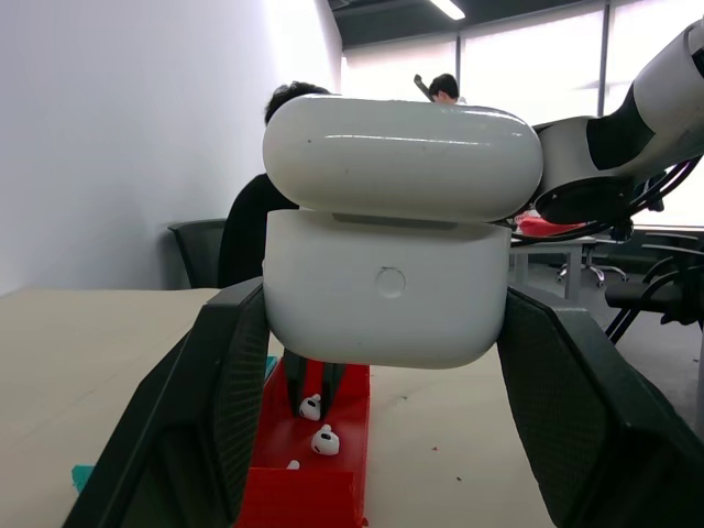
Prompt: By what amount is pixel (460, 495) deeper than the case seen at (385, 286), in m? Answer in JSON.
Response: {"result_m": 0.157}

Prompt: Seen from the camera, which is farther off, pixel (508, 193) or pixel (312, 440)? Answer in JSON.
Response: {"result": "pixel (312, 440)"}

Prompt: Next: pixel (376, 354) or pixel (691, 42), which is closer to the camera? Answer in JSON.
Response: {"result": "pixel (376, 354)"}

